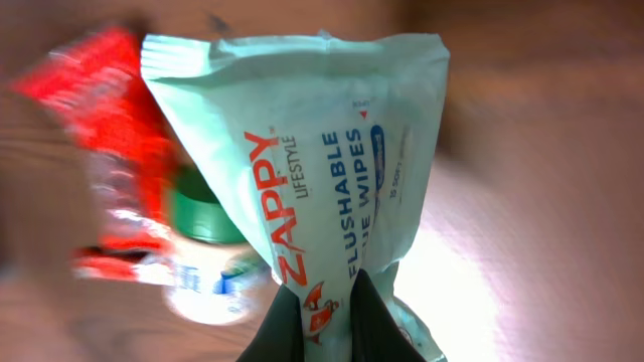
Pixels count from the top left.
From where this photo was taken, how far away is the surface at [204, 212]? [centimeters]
Along the camera's viewing axis, the surface at [204, 212] is 17.1 cm out.
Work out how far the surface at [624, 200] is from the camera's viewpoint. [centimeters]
The surface at [624, 200] sits 15.1 cm from the camera.
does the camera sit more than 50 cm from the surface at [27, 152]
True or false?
False
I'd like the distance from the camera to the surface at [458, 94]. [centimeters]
Along the camera's viewing axis, the surface at [458, 94] is 16.5 cm out.
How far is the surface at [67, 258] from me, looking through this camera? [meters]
The distance between the lens and the surface at [67, 258] is 0.358 m.
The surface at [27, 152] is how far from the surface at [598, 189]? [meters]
The surface at [598, 189] and the surface at [27, 152] are 0.465 m apart.
